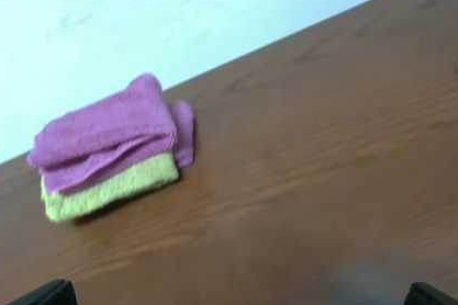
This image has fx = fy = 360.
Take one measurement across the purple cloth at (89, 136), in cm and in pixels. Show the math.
Real span ≈ 18.9 cm
Endpoints: (32, 150), (193, 113)
Span in pixels = √((193 - 32)² + (150 - 113)²) = 165 px
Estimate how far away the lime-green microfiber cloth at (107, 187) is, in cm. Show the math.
Real span ≈ 14.2 cm
Endpoints: (44, 202), (177, 172)
Span in pixels = √((177 - 44)² + (202 - 172)²) = 136 px
Depth = focal length × real span / span in pixels = 360 × 14.2 / 136 = 37.6 cm
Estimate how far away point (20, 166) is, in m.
0.590
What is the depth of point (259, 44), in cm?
61.3
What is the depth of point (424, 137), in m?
0.323
